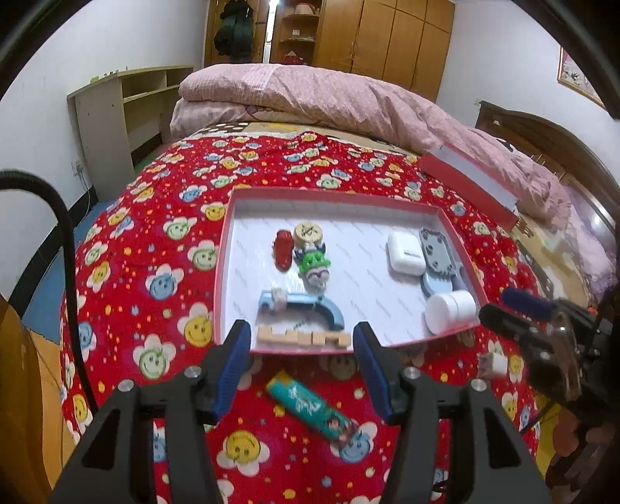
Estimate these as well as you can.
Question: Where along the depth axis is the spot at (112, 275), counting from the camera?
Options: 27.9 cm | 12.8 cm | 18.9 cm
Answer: 18.9 cm

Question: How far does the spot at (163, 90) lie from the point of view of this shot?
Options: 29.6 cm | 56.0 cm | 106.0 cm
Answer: 106.0 cm

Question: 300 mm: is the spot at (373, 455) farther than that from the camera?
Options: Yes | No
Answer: No

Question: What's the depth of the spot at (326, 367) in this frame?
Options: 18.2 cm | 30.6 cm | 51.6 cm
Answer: 18.2 cm

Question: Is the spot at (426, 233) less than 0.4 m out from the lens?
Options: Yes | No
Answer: Yes

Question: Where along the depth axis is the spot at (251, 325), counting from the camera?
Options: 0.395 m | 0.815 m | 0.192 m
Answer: 0.192 m

